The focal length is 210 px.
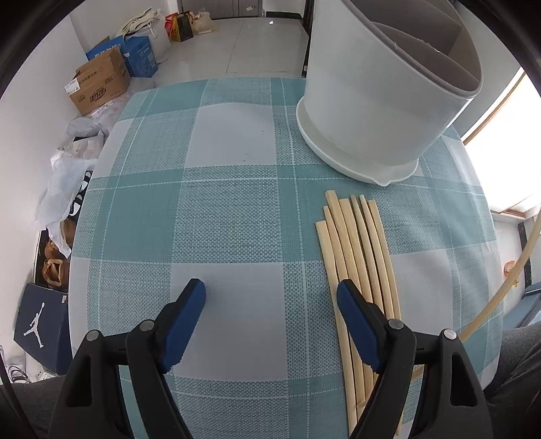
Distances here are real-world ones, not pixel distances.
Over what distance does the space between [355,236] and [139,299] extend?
0.152 m

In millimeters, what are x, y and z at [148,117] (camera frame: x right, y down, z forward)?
(-125, -116, 164)

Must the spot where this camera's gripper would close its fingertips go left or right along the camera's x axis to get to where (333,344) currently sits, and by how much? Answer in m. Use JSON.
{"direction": "right", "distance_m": 0.040}

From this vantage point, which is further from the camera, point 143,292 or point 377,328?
point 143,292

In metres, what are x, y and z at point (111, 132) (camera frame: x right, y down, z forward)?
(-0.170, -0.105, 0.157)

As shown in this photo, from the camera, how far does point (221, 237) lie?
5.20 inches

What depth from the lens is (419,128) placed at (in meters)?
0.084

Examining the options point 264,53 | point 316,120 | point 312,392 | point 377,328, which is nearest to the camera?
point 377,328

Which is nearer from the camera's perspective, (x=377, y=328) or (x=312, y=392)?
(x=377, y=328)

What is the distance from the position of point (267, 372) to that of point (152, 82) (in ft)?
3.995

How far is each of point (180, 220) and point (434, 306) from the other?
0.676ft

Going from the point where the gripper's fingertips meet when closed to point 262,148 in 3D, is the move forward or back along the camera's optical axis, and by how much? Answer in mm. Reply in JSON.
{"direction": "forward", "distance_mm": 26}

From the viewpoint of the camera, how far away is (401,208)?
147mm

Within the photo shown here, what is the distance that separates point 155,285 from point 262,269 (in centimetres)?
7.2

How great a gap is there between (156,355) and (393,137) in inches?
6.16

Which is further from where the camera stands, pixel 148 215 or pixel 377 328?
pixel 148 215

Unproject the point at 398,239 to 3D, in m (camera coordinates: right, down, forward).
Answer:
(0.098, 0.007, 0.137)

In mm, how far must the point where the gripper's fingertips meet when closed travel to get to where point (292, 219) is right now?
46

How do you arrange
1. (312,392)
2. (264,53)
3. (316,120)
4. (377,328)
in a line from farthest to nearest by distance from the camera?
(264,53), (316,120), (312,392), (377,328)

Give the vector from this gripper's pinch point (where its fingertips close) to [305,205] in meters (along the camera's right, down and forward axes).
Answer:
(0.025, -0.052, 0.012)

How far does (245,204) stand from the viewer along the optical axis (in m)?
0.140

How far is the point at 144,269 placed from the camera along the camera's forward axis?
12.1 cm

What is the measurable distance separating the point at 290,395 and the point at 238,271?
3.49 inches

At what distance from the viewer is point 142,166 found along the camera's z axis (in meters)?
0.145

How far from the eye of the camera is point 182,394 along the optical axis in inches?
3.74

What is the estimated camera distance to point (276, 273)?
0.417ft

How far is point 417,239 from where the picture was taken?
0.452ft
